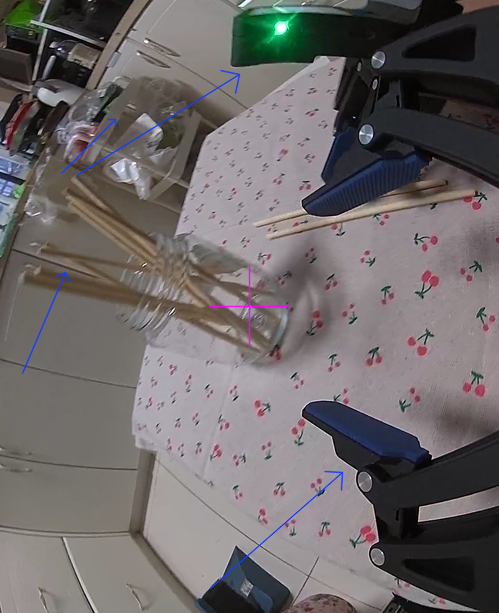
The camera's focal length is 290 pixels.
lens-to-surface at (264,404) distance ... 22.5 cm.
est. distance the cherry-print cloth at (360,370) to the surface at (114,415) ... 107.2 cm.
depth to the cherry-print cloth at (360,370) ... 17.4 cm.
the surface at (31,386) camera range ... 76.3 cm.
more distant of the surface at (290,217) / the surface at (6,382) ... The surface at (6,382).
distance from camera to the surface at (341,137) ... 18.4 cm.
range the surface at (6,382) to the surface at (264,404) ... 97.2 cm.
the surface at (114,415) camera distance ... 98.1 cm.
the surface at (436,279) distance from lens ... 15.1 cm.
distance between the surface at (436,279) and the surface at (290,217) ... 15.2 cm.
